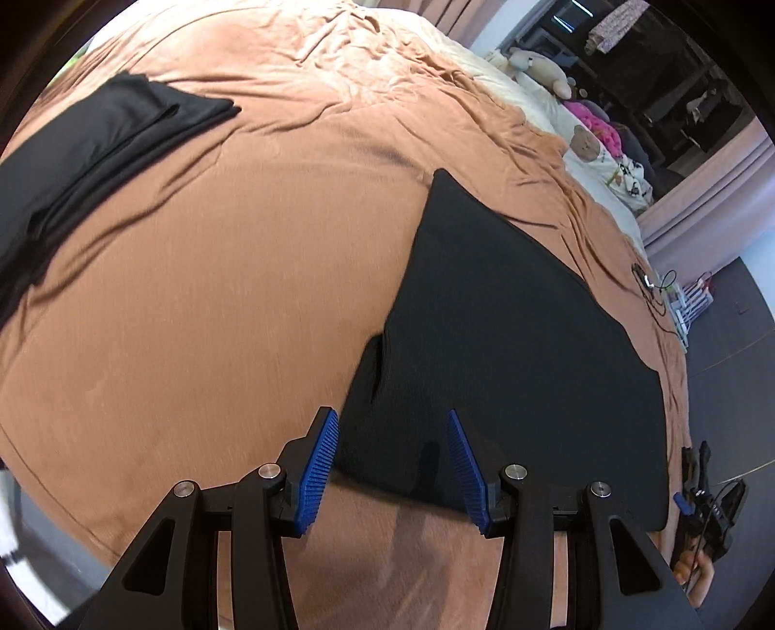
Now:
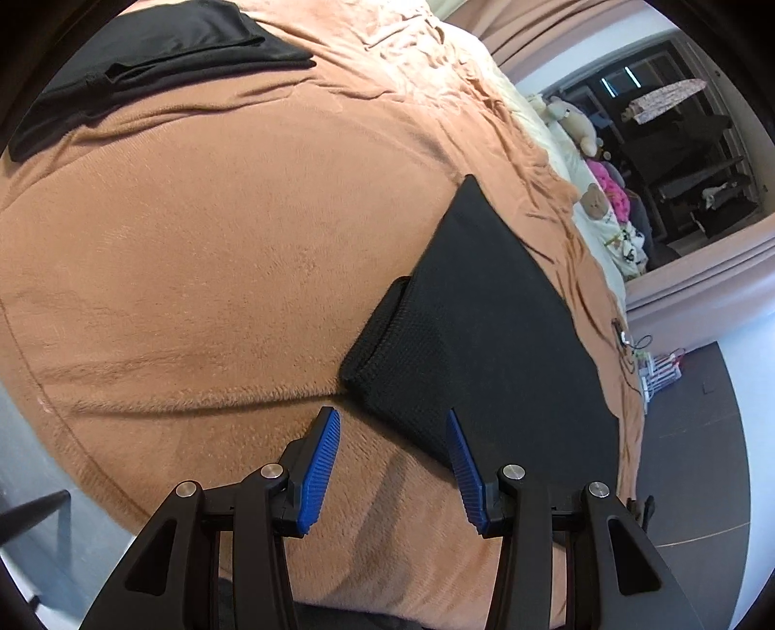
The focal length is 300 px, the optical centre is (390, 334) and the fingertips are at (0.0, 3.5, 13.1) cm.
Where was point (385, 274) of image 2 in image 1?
[361, 331]
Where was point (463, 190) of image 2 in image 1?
[434, 190]
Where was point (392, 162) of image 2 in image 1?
[346, 191]
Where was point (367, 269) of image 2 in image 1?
[339, 335]
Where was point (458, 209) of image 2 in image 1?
[433, 215]
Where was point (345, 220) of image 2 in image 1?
[306, 283]
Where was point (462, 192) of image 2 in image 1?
[434, 193]
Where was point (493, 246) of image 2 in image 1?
[481, 244]
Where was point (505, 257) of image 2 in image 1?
[496, 247]
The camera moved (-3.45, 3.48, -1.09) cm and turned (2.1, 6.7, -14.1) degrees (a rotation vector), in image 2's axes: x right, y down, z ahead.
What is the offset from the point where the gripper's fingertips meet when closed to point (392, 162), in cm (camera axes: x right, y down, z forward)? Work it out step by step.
In image 1: (346, 191)
Lens distortion: large, but it mostly cancels out here
Corrected for the turn = (346, 191) rotated by (-2.1, -6.7, 14.1) degrees = (346, 191)
Parallax in x = 346 − 392 = -46 px
Pixels from centre = 346 − 390 = -44 px
Depth = (focal length × move right − pixels from centre × move ahead) / parallax = (300 × (-3.45) − (-44) × (-1.09)) / (-46) = (-1035 − 47.96) / (-46) = -1082.96 / (-46) = 23.5 cm
Right of the camera ≈ 0.2 cm
Down from the camera ≈ -15.3 cm
From the fingertips = (right, down, depth) − fingertips = (0.2, -15.3, 23.5) − (0.0, 3.5, 13.1) = (0.2, -18.8, 10.4) cm
Between the fingers? no
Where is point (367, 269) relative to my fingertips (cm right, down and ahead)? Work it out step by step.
In image 1: (339, 335)
Lens distortion: small
Corrected for the turn = (339, 335) rotated by (-2.1, -6.7, 14.1) degrees = (302, 329)
Parallax in x = 302 − 367 = -65 px
Pixels from centre = 302 − 390 = -88 px
Depth = (focal length × move right − pixels from centre × move ahead) / parallax = (300 × (-3.45) − (-88) × (-1.09)) / (-65) = (-1035 − 95.92) / (-65) = -1130.92 / (-65) = 17.4 cm
Right of the camera = (x − centre x) × depth / focal length = (367 − 390) × 17.4 / 300 = -1.3 cm
Down from the camera = (y − centre y) × depth / focal length = (269 − 334) × 17.4 / 300 = -3.8 cm
From the fingertips = (right, down, depth) − fingertips = (-1.3, -3.8, 17.4) − (0.0, 3.5, 13.1) = (-1.3, -7.3, 4.3) cm
Between the fingers? no
